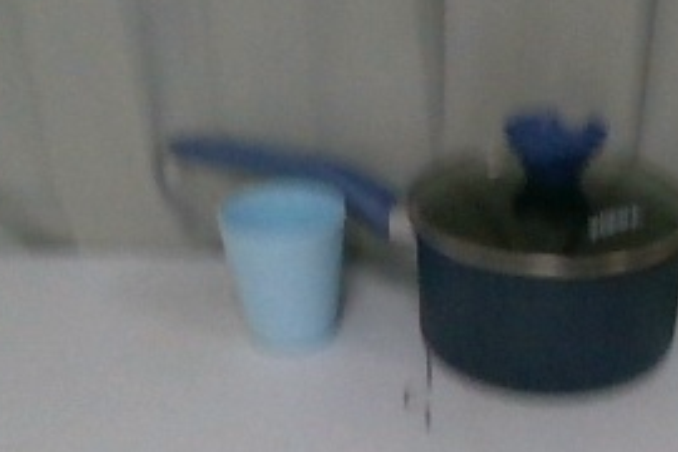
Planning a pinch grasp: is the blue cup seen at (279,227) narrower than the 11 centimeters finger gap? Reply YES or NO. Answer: YES
